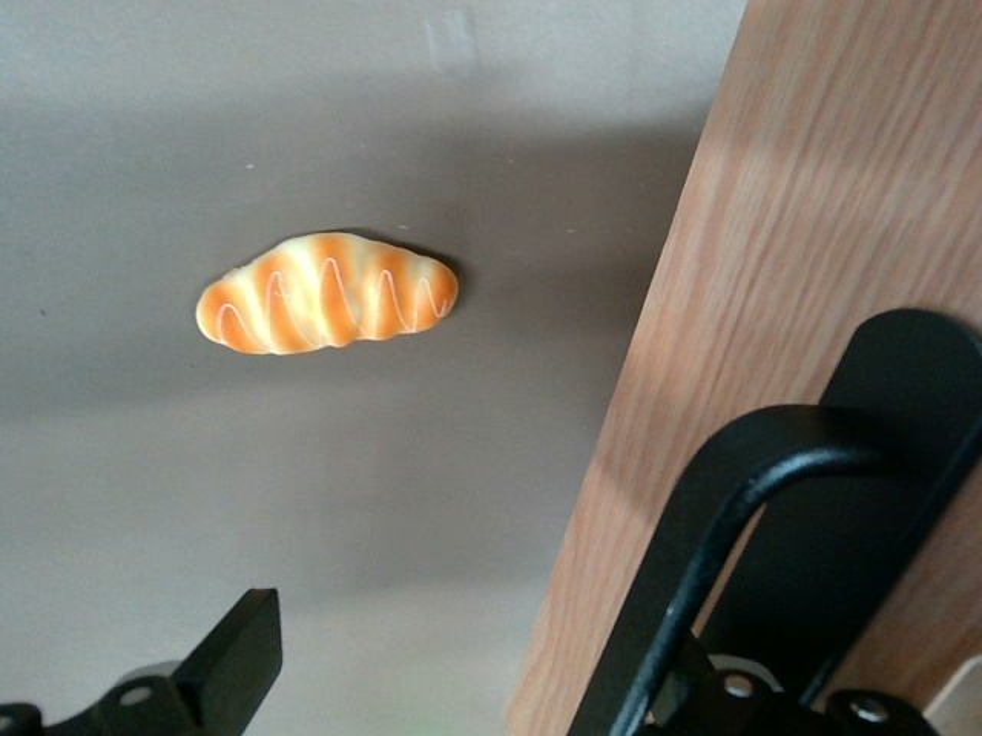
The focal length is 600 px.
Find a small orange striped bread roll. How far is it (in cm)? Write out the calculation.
Pixel: (326, 293)
Opposite edges: (195, 310), (452, 271)
Size in pixels = sqrt((452 - 195)^2 + (310 - 271)^2) = 260 px
Real size ≈ 13.6 cm
Depth = focal length * real size / size in pixels = 600 * 13.6 / 260 = 31.4 cm
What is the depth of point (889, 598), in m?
0.10
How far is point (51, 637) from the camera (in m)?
0.41
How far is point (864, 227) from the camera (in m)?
0.11
